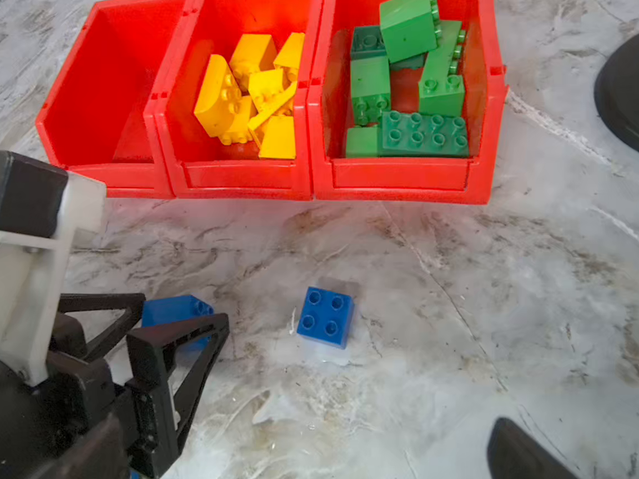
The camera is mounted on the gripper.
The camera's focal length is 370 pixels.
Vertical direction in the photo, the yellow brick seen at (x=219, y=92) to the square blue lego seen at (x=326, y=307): down.
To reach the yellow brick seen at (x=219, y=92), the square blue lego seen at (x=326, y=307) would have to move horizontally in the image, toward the left.
